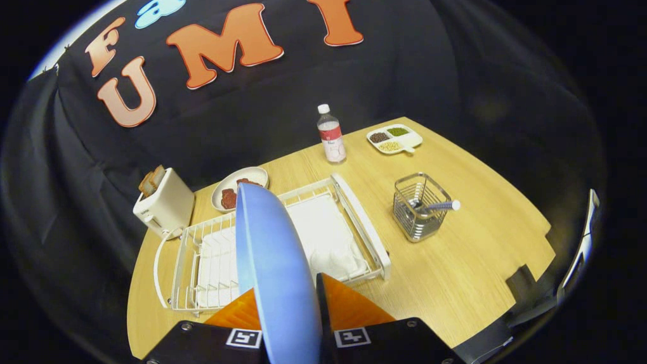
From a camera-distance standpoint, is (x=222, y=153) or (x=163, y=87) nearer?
(x=163, y=87)

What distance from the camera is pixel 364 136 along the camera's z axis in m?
0.71

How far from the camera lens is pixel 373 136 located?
2.166ft

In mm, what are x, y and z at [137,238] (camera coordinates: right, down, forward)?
(-847, 292, 638)

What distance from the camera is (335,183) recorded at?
0.42 meters

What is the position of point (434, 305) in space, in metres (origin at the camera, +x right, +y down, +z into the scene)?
(0.173, 0.203, 0.219)

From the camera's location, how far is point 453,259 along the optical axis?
10.90 inches

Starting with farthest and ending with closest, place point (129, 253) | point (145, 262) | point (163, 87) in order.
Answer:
point (129, 253), point (163, 87), point (145, 262)

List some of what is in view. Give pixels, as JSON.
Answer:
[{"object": "white dish rack", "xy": [362, 227]}, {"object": "wire basket", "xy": [420, 214]}, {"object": "blue plate", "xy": [274, 271]}]

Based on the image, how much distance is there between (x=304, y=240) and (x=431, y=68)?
2.757 ft

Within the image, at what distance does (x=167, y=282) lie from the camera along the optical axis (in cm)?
32.9

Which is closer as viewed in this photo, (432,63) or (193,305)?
(193,305)

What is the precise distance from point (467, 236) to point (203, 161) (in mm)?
862

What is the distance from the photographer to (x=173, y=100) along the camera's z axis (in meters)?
0.53

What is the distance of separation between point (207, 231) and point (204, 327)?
0.49 metres

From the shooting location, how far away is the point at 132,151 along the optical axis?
57.2 centimetres

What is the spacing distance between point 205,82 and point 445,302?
34.19 inches

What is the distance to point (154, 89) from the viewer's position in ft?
1.53
